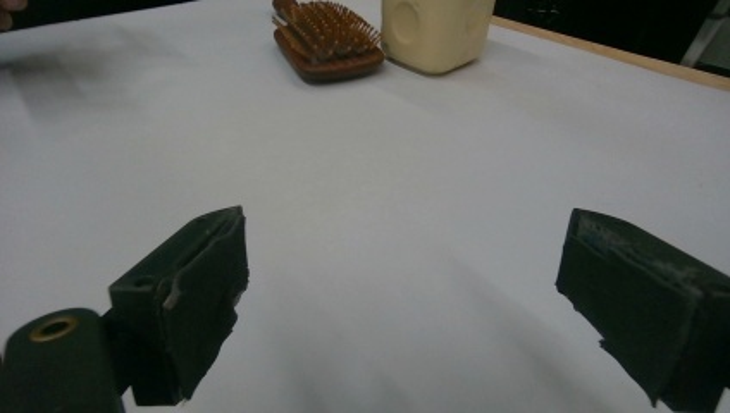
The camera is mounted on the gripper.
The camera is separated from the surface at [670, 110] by 299 millimeters.
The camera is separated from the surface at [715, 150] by 257 millimeters.
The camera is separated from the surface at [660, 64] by 368 millimeters.
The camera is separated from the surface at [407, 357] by 151 millimeters.
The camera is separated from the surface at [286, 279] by 179 millimeters.
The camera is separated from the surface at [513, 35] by 425 millimeters.
